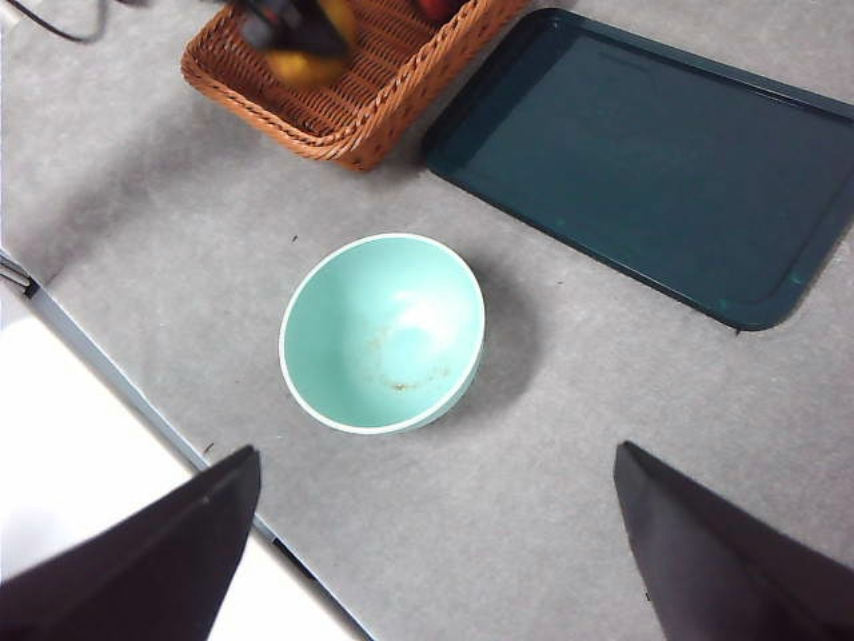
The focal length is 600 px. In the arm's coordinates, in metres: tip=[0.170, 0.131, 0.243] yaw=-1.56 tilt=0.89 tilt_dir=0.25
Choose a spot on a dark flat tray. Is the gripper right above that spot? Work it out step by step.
Dark flat tray: pixel (661, 159)
Spot straight below the gripper: (556, 571)
Error right in the picture ≈ 0.089 m
Error up in the picture ≈ 0.243 m
Picture right, in the arm's axes = (cos(yaw), sin(yaw)) = (cos(-1.56), sin(-1.56)) = (0.011, -1.000)
Picture up, in the arm's axes = (-sin(yaw), cos(yaw)) = (1.000, 0.011)
Move = error right × picture right + error up × picture up = 0.089 × (0.011, -1.000) + 0.243 × (1.000, 0.011) = (0.244, -0.086) m
Target = tip + move = (0.170, 0.131) + (0.244, -0.086) = (0.414, 0.045) m
Distance to move = √(0.244² + (-0.086)²) = 0.259 m
Lined up (within 0.02 m)? 0.259 ≥ 0.02, so no
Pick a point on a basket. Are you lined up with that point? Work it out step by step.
Basket: pixel (352, 80)
Spot straight below the gripper: (556, 571)
Error right in the picture ≈ -0.125 m
Error up in the picture ≈ 0.359 m
Picture right, in the arm's axes = (cos(yaw), sin(yaw)) = (cos(-1.56), sin(-1.56)) = (0.011, -1.000)
Picture up, in the arm's axes = (-sin(yaw), cos(yaw)) = (1.000, 0.011)
Move = error right × picture right + error up × picture up = -0.125 × (0.011, -1.000) + 0.359 × (1.000, 0.011) = (0.358, 0.129) m
Target = tip + move = (0.170, 0.131) + (0.358, 0.129) = (0.528, 0.260) m
Distance to move = √(0.358² + 0.129²) = 0.381 m
Lined up (within 0.02 m)? 0.381 ≥ 0.02, so no
